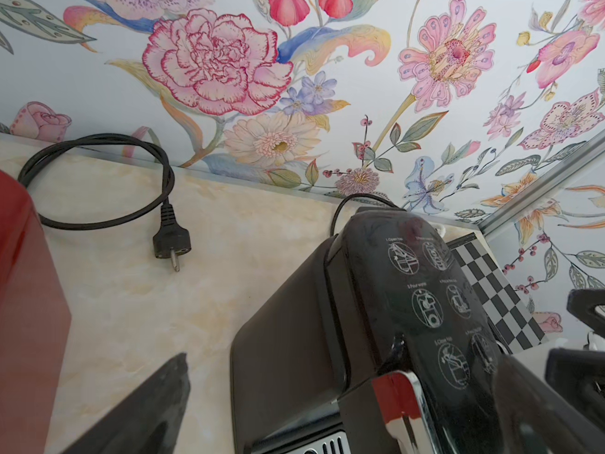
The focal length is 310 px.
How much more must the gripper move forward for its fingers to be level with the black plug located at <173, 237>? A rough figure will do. Measured along the approach axis, the fingertips are short of the black plug located at <173, 237> by 9 in.
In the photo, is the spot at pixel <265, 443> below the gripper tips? Yes.
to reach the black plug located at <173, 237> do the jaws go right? No.
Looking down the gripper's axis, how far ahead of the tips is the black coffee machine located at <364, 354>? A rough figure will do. To be level with the black coffee machine located at <364, 354>, the gripper must still advance 2 in.
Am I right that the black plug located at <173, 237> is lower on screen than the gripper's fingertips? No.
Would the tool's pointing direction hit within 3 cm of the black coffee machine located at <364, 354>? No.
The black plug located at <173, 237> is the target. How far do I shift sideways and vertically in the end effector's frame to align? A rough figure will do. The in-plane displacement from the gripper axis to the black plug located at <173, 237> amounts to 7 in left and 4 in down.
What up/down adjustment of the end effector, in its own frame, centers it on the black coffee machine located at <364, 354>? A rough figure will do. The TCP, moving up or down in the gripper's own frame to center on the black coffee machine located at <364, 354>, needs to go 3 in down.
